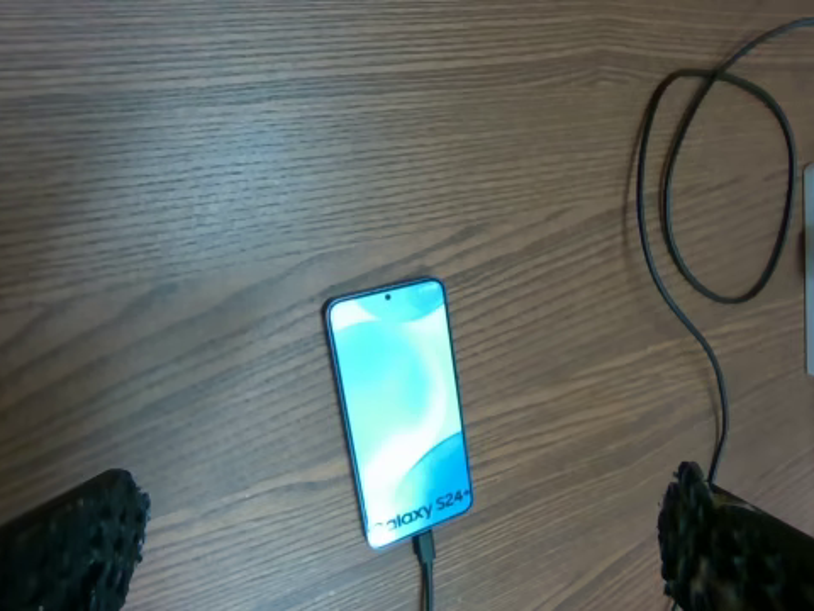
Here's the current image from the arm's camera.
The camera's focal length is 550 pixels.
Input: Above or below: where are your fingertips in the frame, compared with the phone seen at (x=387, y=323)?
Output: The fingertips appear below the phone seen at (x=387, y=323) in the frame.
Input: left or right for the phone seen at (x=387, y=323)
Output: My answer: left.
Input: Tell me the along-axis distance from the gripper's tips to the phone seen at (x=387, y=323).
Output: The phone seen at (x=387, y=323): 8.3 in.
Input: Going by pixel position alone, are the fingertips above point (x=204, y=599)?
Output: Yes.
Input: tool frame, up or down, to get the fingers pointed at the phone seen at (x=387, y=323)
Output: Move the gripper down.
